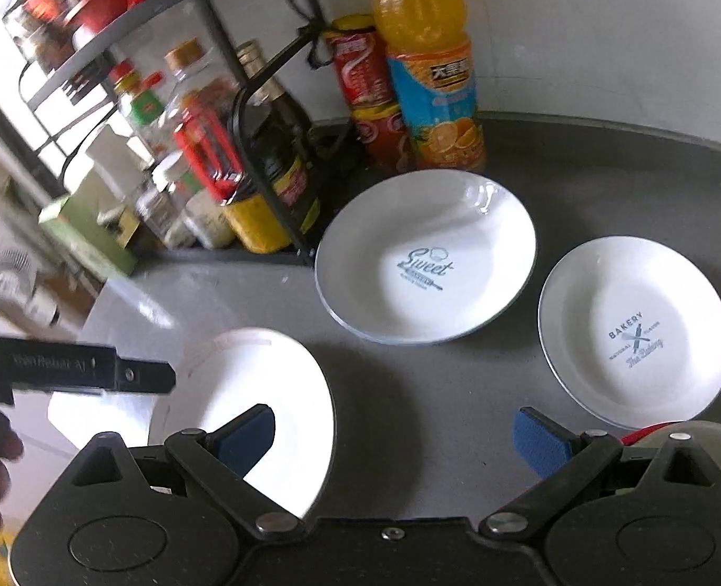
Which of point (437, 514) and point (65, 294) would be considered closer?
point (437, 514)

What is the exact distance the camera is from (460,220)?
38.2 centimetres

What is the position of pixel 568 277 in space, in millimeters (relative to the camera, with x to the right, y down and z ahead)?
(171, -15, 291)

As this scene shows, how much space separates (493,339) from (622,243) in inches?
5.77

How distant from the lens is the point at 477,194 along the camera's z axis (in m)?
0.370

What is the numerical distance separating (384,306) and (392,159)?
184 mm

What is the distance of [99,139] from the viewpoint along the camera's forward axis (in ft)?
1.252

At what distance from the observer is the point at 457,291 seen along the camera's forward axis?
13.31 inches

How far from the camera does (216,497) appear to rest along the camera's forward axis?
0.061 m

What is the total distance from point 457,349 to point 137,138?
474 mm

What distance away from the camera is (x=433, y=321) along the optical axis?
0.329 meters

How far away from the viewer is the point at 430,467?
0.874ft

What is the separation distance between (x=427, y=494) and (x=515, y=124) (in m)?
0.388

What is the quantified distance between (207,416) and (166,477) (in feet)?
0.965

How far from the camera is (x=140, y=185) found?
0.449 metres

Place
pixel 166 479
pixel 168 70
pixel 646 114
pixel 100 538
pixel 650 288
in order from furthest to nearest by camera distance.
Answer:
pixel 168 70 > pixel 646 114 > pixel 650 288 > pixel 166 479 > pixel 100 538

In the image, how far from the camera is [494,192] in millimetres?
355

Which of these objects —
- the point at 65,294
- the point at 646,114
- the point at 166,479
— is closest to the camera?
the point at 166,479

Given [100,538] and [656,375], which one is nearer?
[100,538]

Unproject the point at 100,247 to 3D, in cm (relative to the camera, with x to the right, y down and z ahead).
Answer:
(-38.4, -7.2, 48.4)

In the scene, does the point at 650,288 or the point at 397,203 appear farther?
the point at 397,203

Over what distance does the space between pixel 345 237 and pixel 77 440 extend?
43.5 centimetres

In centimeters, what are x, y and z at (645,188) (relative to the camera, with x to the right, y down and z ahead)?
(31.6, -12.4, 34.4)
